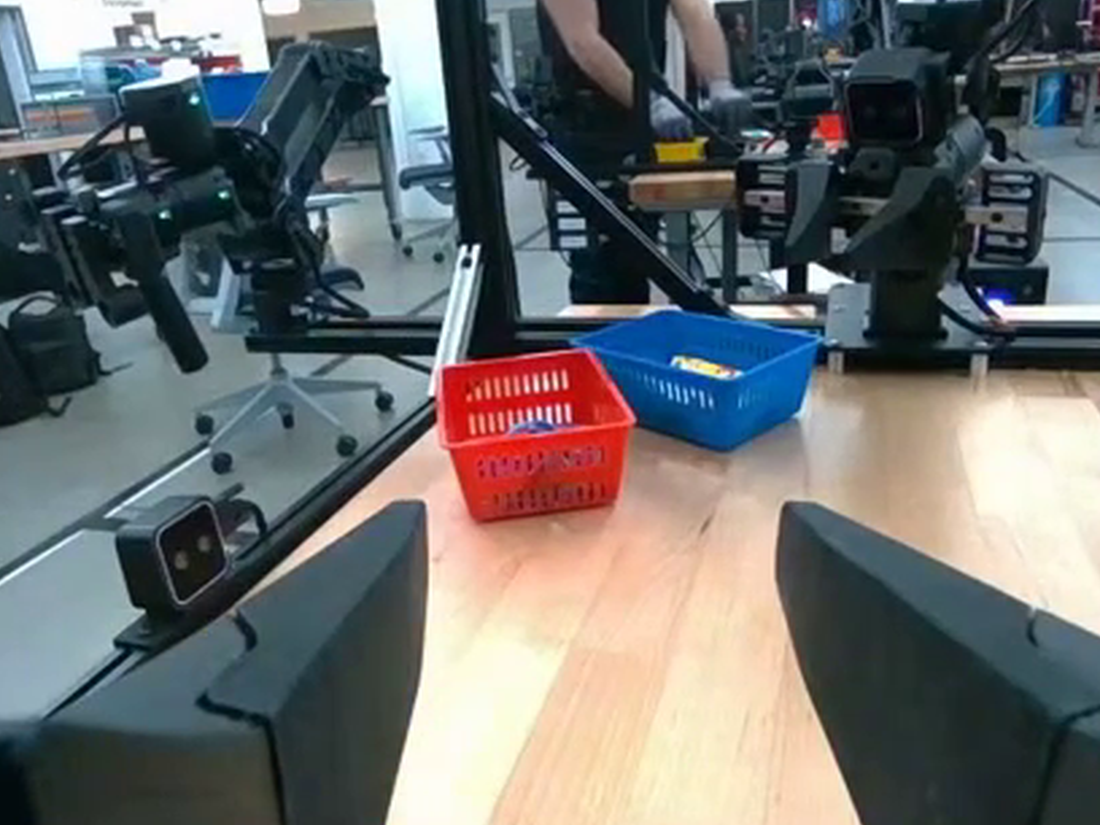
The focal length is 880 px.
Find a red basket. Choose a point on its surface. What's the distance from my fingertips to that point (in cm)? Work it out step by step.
Where the fingertips would meet: pixel (616, 541), depth ≈ 10.9 cm
Red basket: pixel (527, 473), depth ≈ 50.5 cm
Ahead = object depth - fingertip depth = 50.5 - 10.9 = 39.6 cm
Right of the fingertips ≈ -1.3 cm
Down from the fingertips ≈ 2.8 cm
Distance = √(ahead² + right² + down²) = √(39.6² + (-1.3)² + 2.8²) = 39.7 cm
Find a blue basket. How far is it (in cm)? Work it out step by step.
Location: (694, 408)
Opposite edges: (599, 357), (802, 400)
Span in pixels = √((802 - 599)² + (400 - 357)²) = 208 px
Actual span ≈ 14.5 cm
Depth = focal length × actual span / span in pixels = 880 × 14.5 / 208 = 61.3 cm
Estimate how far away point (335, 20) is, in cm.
506.1
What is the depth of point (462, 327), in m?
0.757
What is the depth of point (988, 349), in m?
0.673
